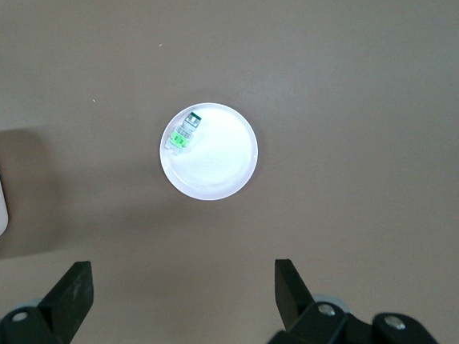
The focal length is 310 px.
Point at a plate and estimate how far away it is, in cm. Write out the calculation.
Position in the image: (215, 164)
Edge pixels: (159, 151), (257, 151)
Size in pixels = 257 − 159 = 98 px
Real size ≈ 18.5 cm
Distance = focal length × real size / size in pixels = 310 × 18.5 / 98 = 58.5 cm
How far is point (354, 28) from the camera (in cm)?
57.1
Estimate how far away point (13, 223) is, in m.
0.634
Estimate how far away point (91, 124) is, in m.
0.608
